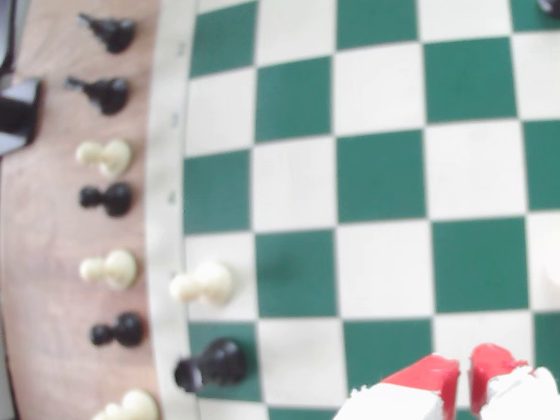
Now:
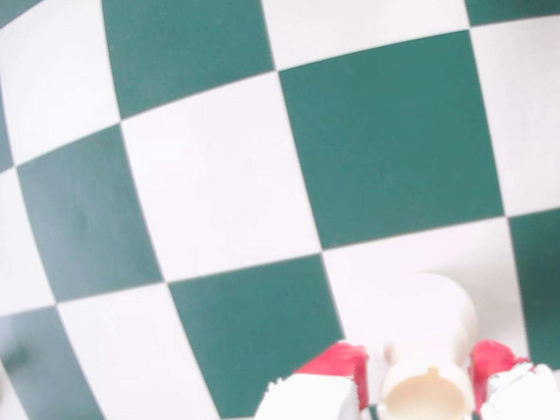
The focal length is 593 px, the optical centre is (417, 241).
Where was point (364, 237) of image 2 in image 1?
[551, 209]
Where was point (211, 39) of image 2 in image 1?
[486, 95]
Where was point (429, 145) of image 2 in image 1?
out of view
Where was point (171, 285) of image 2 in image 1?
[434, 222]
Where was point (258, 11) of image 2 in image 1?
[513, 87]
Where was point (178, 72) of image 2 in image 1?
[466, 107]
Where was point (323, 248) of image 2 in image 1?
[529, 212]
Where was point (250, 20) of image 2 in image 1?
[509, 91]
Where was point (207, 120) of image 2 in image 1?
[479, 135]
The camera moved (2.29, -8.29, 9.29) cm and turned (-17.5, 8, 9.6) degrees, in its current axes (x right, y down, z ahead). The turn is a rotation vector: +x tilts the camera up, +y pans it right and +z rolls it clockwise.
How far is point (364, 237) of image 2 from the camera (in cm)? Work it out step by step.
Same point in image 1: (551, 209)
Lens distortion: small
Without the rotation = (551, 209) rotated by (17.5, -8, -9.6) degrees = (449, 5)
Parallax in y = 5 - 237 = -232 px
Pixels from centre = 5 - 241 = -236 px
Depth = (focal length × move down - pixels from centre × move ahead) / parallax = (593 × (-8.29) - (-236) × 9.29) / (-232) = (-4915.97 - (-2192.44)) / (-232) = -2723.53 / (-232) = 11.7 cm
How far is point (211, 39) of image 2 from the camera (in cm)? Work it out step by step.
Same point in image 1: (486, 95)
Lens distortion: too large to triangulate
Estimated depth ≈ 10.4 cm
